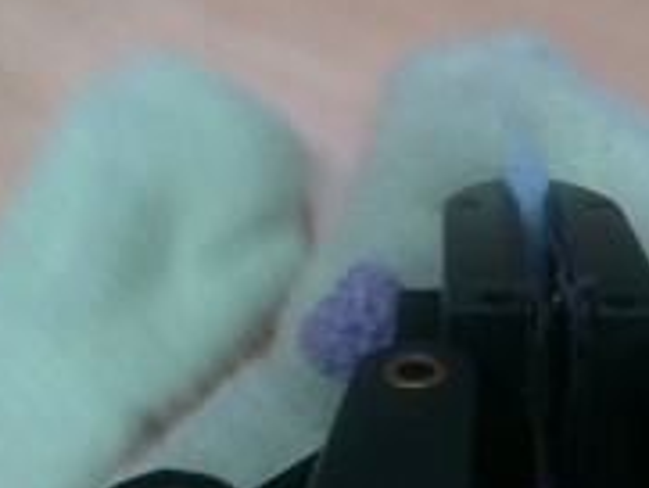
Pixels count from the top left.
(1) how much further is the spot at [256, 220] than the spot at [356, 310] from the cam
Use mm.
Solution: 90 millimetres
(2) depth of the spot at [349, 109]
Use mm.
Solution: 232 millimetres
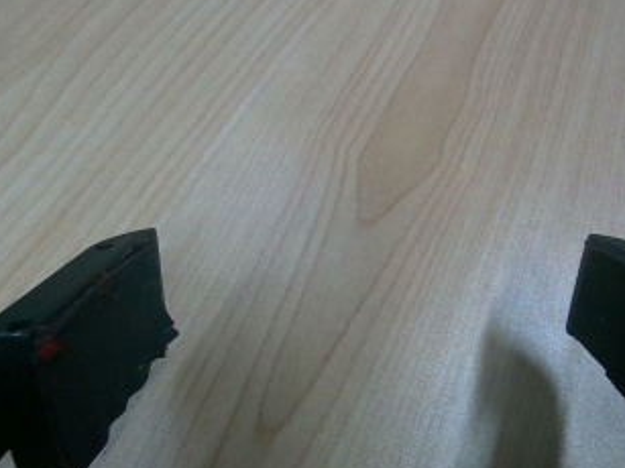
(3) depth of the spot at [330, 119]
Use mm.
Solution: 143 millimetres
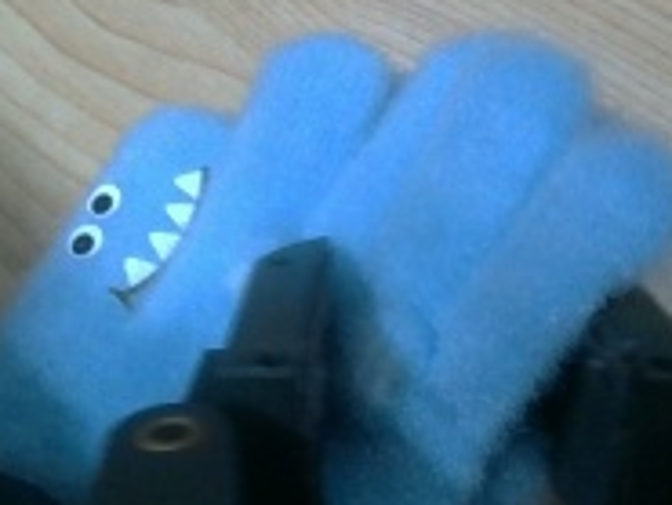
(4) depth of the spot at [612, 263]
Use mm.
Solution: 72 millimetres
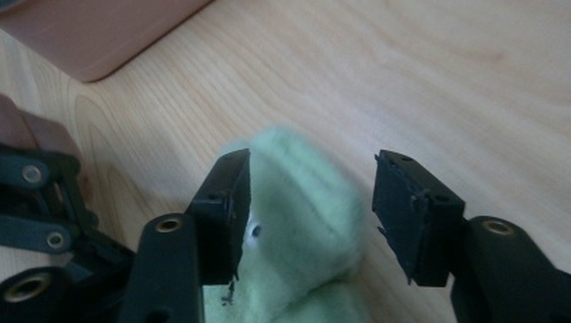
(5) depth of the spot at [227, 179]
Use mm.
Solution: 83 millimetres
